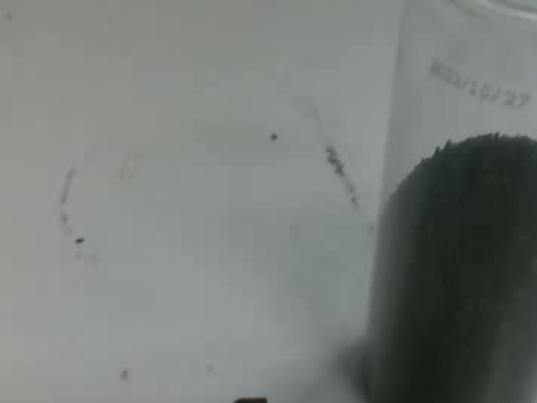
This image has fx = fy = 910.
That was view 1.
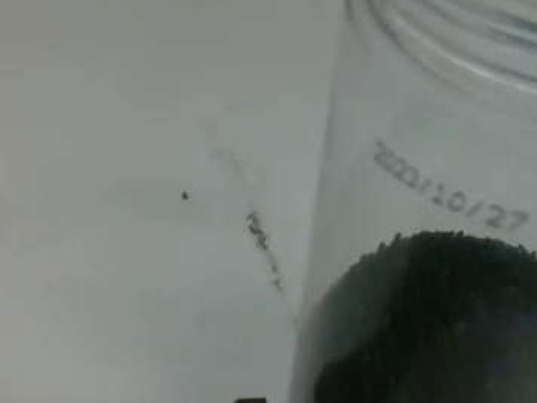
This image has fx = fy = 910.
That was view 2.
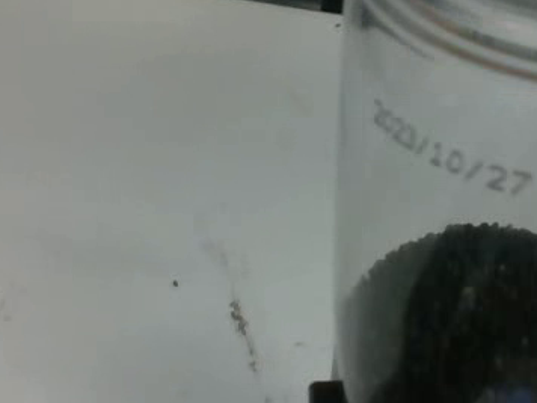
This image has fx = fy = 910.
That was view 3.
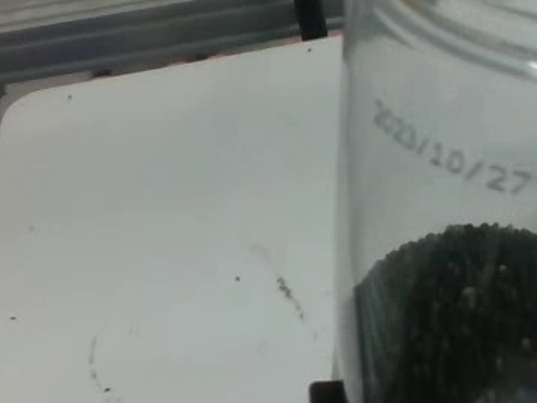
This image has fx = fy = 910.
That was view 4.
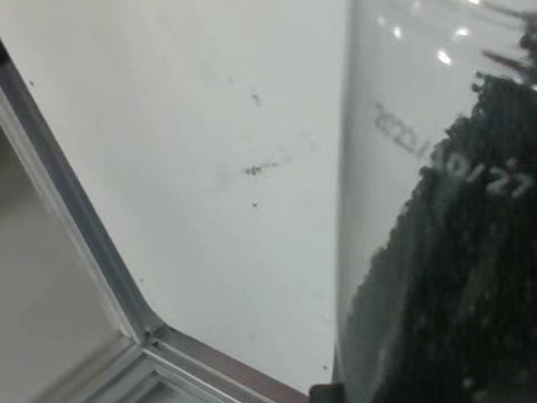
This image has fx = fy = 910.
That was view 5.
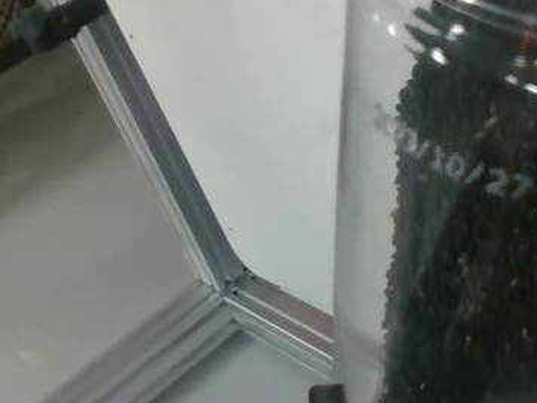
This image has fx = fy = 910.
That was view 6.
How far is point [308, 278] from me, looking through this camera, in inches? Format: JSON {"value_in": 29.7}
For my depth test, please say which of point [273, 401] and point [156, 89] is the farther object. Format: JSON {"value": "point [273, 401]"}
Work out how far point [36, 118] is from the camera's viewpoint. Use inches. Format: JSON {"value_in": 77.0}
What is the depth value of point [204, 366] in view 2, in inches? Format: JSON {"value_in": 11.1}
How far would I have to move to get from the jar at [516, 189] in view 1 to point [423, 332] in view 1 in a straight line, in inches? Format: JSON {"value_in": 2.6}
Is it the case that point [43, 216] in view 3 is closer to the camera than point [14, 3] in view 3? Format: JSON {"value": true}
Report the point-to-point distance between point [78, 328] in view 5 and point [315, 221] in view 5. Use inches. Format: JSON {"value_in": 32.3}
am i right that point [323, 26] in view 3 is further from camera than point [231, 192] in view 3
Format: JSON {"value": true}
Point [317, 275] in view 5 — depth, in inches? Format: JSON {"value_in": 21.8}
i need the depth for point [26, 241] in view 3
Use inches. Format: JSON {"value_in": 15.4}
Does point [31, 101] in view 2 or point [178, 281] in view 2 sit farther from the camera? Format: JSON {"value": "point [31, 101] in view 2"}
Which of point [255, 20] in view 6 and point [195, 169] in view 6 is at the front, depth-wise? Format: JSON {"value": "point [255, 20] in view 6"}
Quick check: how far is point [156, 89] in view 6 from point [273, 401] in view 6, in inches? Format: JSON {"value_in": 15.4}
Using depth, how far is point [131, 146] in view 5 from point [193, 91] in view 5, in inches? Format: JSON {"value_in": 5.0}
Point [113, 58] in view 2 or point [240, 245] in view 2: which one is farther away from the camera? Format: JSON {"value": "point [113, 58] in view 2"}
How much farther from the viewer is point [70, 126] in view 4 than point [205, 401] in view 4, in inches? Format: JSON {"value_in": 9.1}
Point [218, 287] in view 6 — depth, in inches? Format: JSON {"value_in": 43.0}
